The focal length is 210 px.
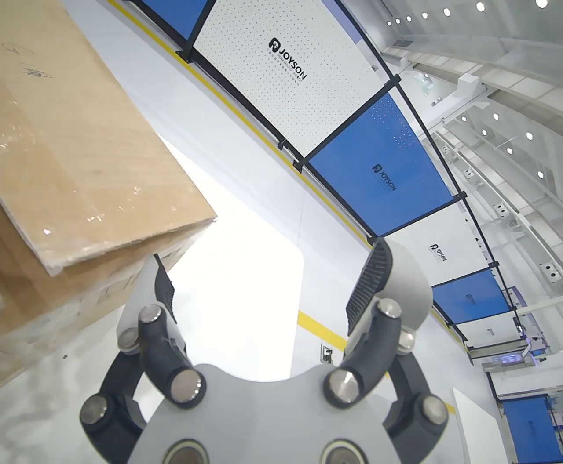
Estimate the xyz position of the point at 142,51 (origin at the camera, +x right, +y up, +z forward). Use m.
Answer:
(-0.987, 1.438, 1.507)

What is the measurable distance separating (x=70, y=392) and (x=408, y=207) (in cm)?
312.6

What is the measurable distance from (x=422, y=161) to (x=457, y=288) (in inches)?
97.56

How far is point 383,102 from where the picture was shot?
1.905 m

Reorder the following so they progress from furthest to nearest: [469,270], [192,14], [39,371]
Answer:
1. [469,270]
2. [192,14]
3. [39,371]

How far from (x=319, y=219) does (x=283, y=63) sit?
1487mm

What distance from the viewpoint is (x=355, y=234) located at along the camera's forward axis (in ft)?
8.583

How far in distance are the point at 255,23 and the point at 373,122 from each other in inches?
54.21

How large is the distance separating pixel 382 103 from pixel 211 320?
7.898ft

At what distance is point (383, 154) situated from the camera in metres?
2.235

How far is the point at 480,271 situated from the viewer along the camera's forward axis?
3.010 m

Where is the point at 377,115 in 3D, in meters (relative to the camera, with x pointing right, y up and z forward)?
(1.035, 1.195, 1.989)

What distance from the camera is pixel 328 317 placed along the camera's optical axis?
1532 mm

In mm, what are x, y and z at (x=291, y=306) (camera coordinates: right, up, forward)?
(38, -138, 422)

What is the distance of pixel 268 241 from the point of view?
1.505 feet

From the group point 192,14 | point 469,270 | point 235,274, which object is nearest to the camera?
point 235,274

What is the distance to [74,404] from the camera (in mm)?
190

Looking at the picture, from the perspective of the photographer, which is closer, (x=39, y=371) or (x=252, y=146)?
(x=39, y=371)

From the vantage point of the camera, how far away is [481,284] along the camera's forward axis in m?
3.181

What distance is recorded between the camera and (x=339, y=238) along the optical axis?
7.375 ft

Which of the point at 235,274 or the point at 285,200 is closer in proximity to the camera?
the point at 235,274

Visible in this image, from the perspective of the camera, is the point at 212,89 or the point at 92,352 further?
the point at 212,89

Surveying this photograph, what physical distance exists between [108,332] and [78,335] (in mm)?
27
